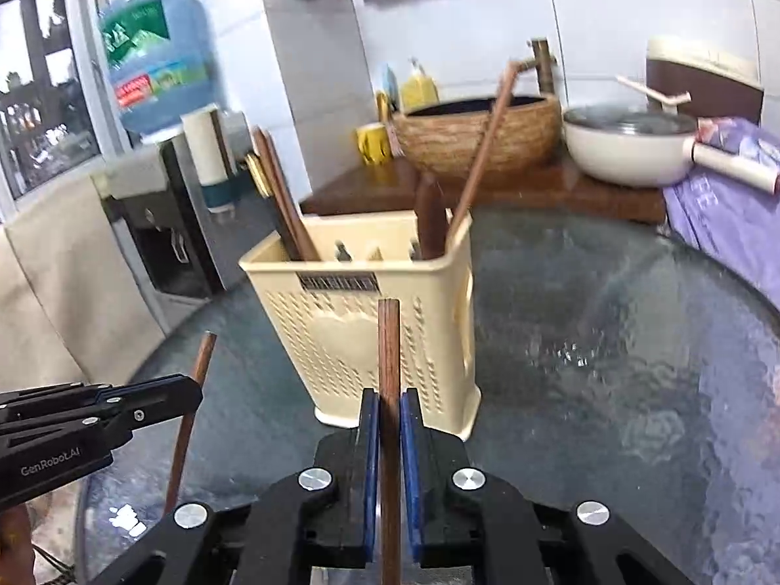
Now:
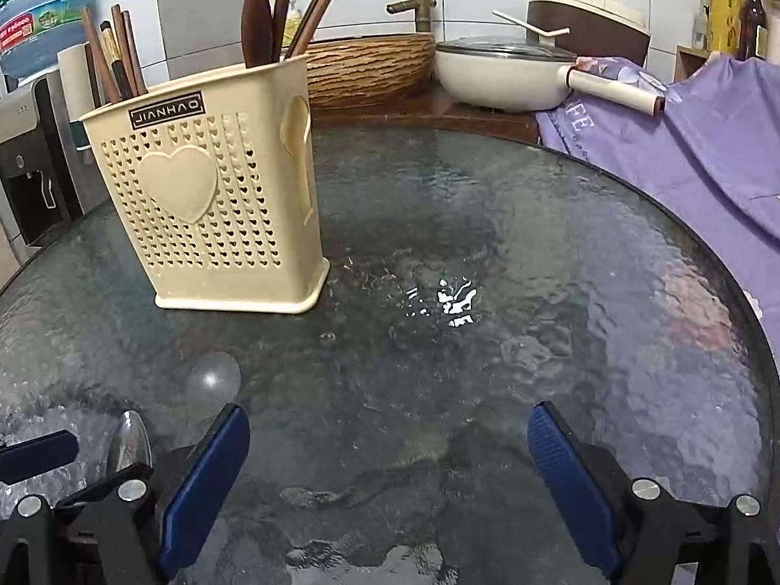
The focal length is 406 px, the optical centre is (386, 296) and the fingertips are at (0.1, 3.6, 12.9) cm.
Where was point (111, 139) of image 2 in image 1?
[279, 291]
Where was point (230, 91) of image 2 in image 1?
[406, 280]
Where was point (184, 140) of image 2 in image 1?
[357, 309]
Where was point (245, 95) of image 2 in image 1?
[420, 286]
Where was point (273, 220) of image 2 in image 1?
[440, 380]
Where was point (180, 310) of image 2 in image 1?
[343, 428]
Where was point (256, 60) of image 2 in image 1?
[431, 252]
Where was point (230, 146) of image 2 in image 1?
[403, 322]
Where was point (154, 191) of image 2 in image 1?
[324, 341]
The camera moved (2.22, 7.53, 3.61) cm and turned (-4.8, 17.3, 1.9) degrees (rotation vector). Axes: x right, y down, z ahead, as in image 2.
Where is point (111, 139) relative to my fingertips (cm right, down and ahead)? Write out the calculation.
Match in image 1: (279, 291)
Lens distortion: too large to triangulate
Depth ≈ 19.0 cm
Right of the camera ≈ -16.6 cm
Down from the camera ≈ -9.5 cm
Offset = (right, down, depth) - fingertips = (-16.6, -9.5, 19.0) - (0.1, 3.6, 12.9) = (-16.7, -13.1, 6.1) cm
Is that point where the fingertips would close? no
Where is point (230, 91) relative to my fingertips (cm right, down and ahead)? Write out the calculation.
Match in image 1: (406, 280)
Lens distortion: too large to triangulate
Depth ≈ 17.1 cm
Right of the camera ≈ -7.7 cm
Down from the camera ≈ -10.1 cm
Offset = (right, down, depth) - fingertips = (-7.7, -10.1, 17.1) - (0.1, 3.6, 12.9) = (-7.8, -13.7, 4.2) cm
Is that point where the fingertips would close? no
